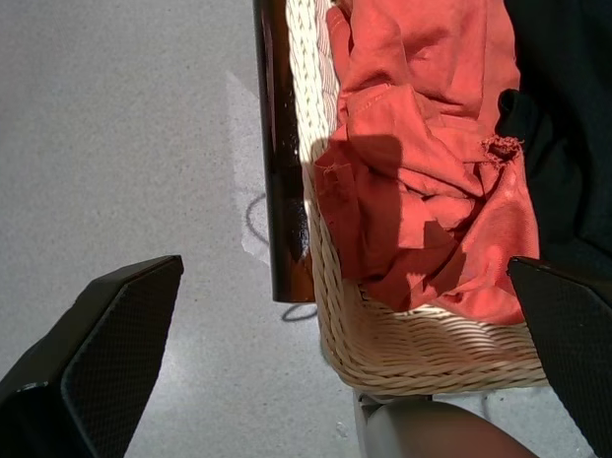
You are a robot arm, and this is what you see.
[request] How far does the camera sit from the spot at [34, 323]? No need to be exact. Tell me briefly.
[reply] The spot at [34, 323] has a depth from the camera of 25 inches.
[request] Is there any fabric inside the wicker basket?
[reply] Yes, there is fabric in the basket.
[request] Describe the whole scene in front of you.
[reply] A pale wicker basket holding crumpled orange-red fabric and some black fabric sits on the right side of the view, with a glossy dark brown bar along its left edge. A speckled grey surface fills the left side. Two dark gripper fingers reach in from the lower left and right, and a rounded object is partly visible at the bottom below the basket.
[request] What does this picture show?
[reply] It shows a view from above of a light wicker basket with red and black cloth in it, next to a dark brown bar over a grey speckled surface, with your gripper's dark fingers at the edges.
